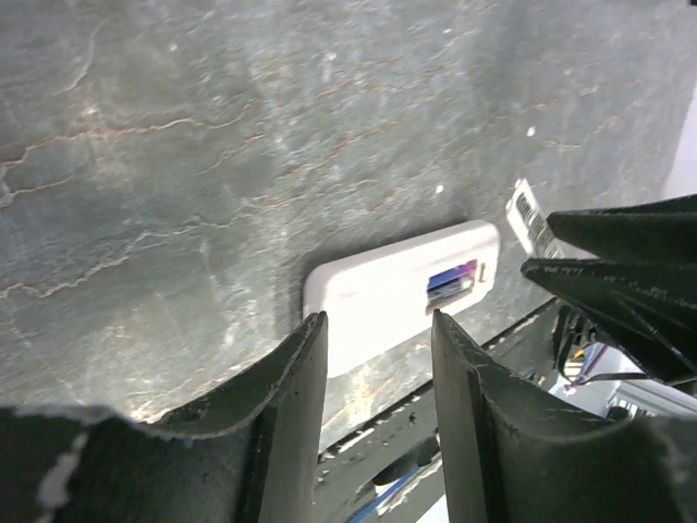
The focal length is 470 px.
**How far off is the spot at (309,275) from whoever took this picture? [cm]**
19.3 centimetres.

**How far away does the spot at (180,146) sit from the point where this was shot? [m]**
0.142 metres.

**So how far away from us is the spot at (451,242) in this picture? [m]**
0.233 metres.

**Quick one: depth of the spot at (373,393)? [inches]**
10.0 inches.

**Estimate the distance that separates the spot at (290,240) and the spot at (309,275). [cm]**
1.9 centimetres.

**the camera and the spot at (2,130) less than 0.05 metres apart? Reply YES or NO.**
NO.

